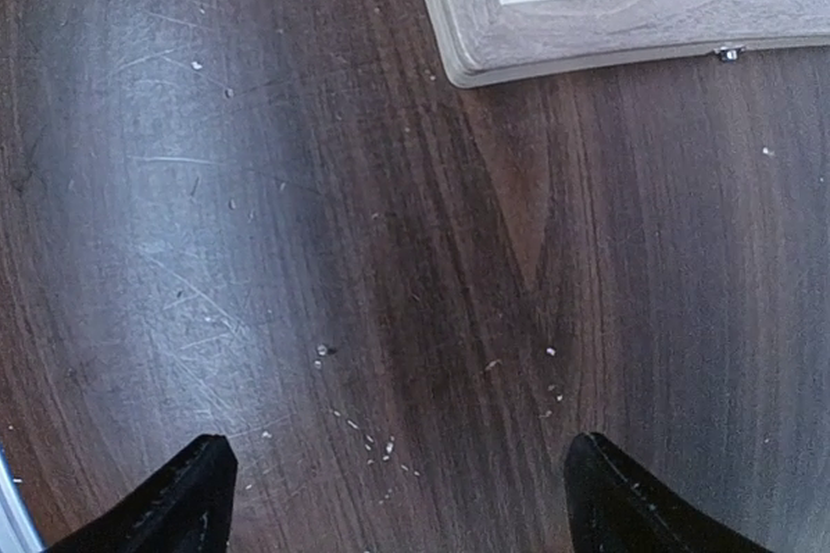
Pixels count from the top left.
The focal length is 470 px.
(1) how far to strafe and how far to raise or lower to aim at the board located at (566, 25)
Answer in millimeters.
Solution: 61 mm right, then 88 mm up
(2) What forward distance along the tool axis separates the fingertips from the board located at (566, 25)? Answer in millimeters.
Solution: 105 mm
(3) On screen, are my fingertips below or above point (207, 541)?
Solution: above
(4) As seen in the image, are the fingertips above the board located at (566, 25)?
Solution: no
